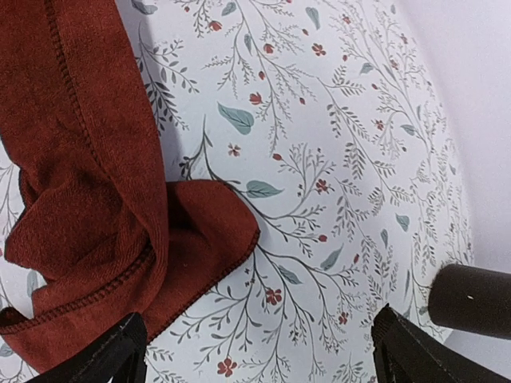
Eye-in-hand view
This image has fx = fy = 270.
Is the towel near column 121, row 241 on the left or right of the gripper as seen in the photo? Answer: left
Estimate the distance between the camera and the towel near column 121, row 241. Answer in cm. A rough figure will do. Number only. Answer: 14
